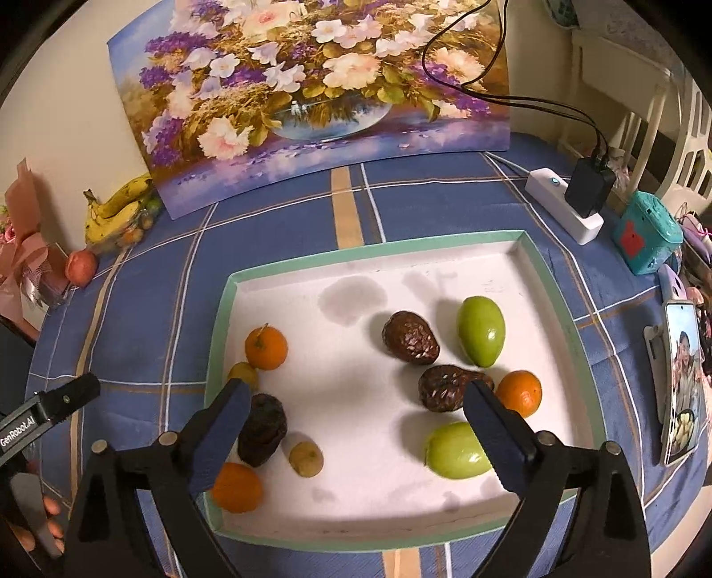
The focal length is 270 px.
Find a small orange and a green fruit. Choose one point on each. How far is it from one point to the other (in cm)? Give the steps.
Small orange: at (265, 344), depth ≈ 19.7 cm
Green fruit: at (480, 322), depth ≈ 17.6 cm
Gap across the image ≈ 15.6 cm
Depth gap = 19.7 − 17.6 = 2.1 cm
Total distance = √(gap across the image² + depth gap²) = √(15.6² + 2.1²) = 15.7 cm
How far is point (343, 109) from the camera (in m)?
0.302
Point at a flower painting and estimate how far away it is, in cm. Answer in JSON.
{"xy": [238, 95], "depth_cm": 26.5}
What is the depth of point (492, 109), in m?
0.295
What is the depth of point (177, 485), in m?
0.046
